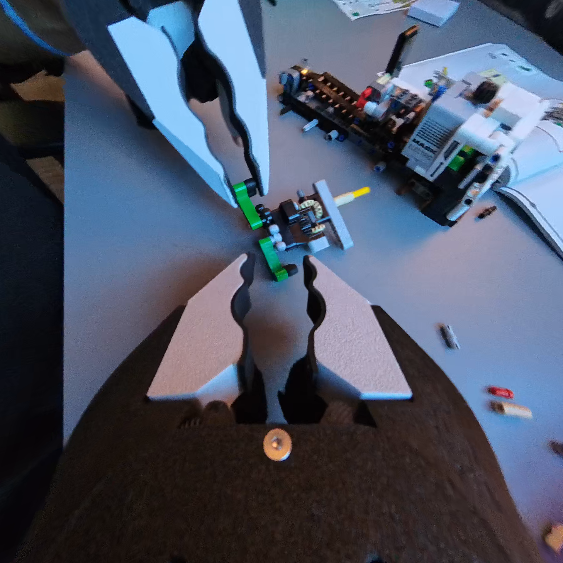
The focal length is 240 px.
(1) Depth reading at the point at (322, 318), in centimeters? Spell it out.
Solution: Nine centimetres.
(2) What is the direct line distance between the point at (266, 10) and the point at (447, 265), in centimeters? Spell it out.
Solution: Forty centimetres.
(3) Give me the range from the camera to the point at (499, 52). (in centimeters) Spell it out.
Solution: Twenty-nine centimetres.
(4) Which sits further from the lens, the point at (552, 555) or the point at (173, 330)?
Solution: The point at (552, 555).
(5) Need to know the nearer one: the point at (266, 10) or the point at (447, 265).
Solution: The point at (447, 265).
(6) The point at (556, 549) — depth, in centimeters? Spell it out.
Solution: Twelve centimetres.
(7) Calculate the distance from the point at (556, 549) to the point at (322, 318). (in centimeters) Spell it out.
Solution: Eighteen centimetres.
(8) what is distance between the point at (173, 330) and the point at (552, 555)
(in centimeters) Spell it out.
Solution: Twenty-two centimetres.
